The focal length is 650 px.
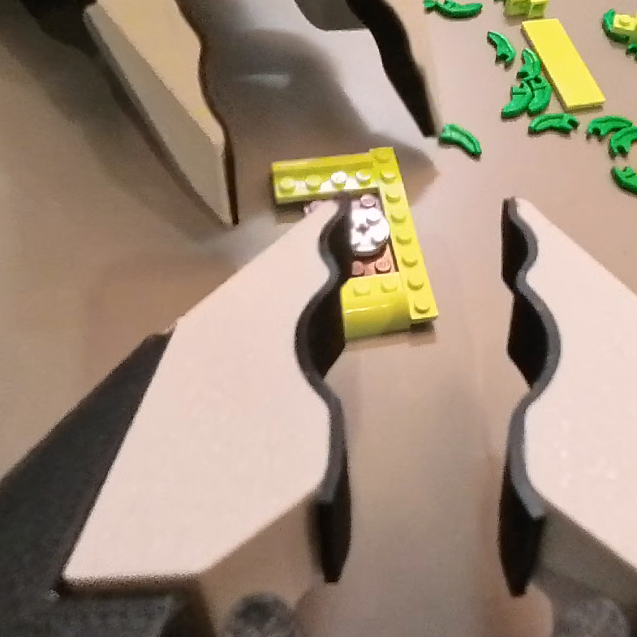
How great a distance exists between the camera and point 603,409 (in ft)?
0.255

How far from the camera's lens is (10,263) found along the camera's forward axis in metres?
0.204

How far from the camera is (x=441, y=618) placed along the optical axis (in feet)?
0.508

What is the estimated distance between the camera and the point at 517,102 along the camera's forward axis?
8.89 inches

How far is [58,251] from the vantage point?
0.206 m

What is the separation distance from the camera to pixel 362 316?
0.604 feet

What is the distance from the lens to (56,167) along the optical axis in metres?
0.220

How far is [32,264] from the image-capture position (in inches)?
8.01

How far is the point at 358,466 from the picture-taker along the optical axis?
0.565 ft
